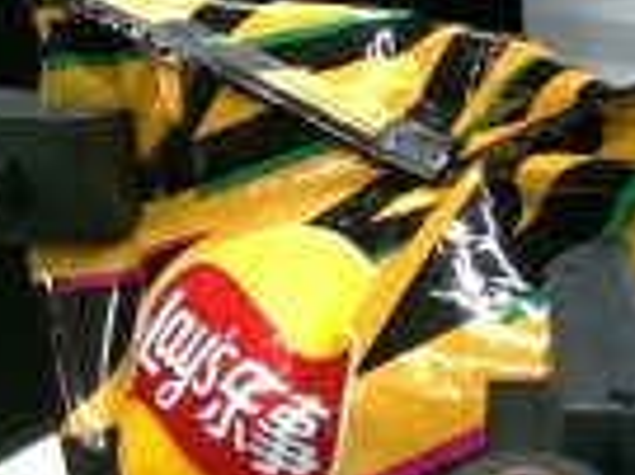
Estimate the camera's range to the crisp bag near (x=303, y=308).
=> 161mm
What depth would a depth sensor at the camera report for point (x=411, y=435)?
=> 144mm
Which of these is closer to the viewer: point (x=134, y=162) or point (x=496, y=350)?
=> Point (x=496, y=350)
